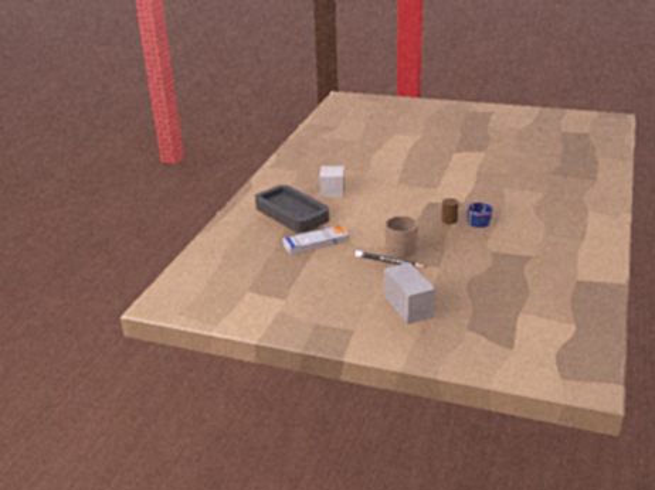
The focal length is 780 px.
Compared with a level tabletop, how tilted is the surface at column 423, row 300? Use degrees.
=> 89°.
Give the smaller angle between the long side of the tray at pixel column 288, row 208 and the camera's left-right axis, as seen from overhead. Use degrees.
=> 50°.
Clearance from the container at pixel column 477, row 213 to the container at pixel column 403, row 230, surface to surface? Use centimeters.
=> 9.0 cm.
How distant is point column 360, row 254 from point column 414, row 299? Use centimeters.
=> 14.8 cm.
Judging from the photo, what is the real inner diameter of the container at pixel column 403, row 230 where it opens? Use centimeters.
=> 3.7 cm.
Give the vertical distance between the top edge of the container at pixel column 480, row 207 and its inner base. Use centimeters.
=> 1.8 cm.
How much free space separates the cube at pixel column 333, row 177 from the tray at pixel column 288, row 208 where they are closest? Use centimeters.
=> 3.2 cm.
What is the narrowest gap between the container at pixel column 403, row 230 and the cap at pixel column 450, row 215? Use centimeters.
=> 7.1 cm.
